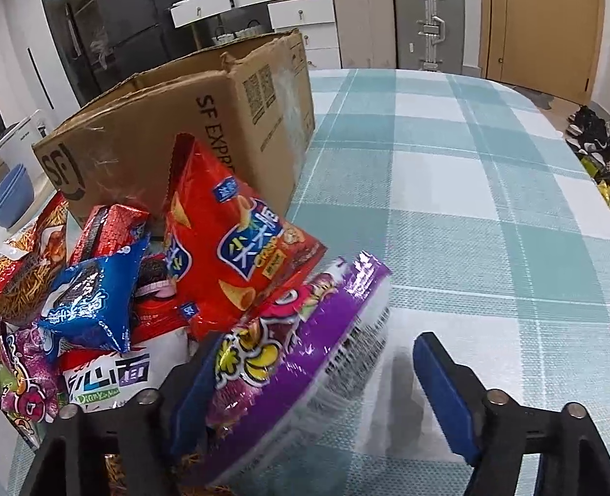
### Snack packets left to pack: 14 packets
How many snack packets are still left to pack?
There are 14 packets left to pack.

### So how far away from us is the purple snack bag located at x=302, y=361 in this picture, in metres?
0.093 meters

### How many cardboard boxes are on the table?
One box

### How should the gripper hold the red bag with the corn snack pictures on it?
Grip it gently by an edge so that the snacks inside don't get crushed.

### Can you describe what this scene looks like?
A pile of colorful snack packets sits beside a cardboard box on a table with a checked cloth. The gripper's two dark fingers reach in from the bottom, close to the packets. Cabinets and a wooden door can be seen in the background.

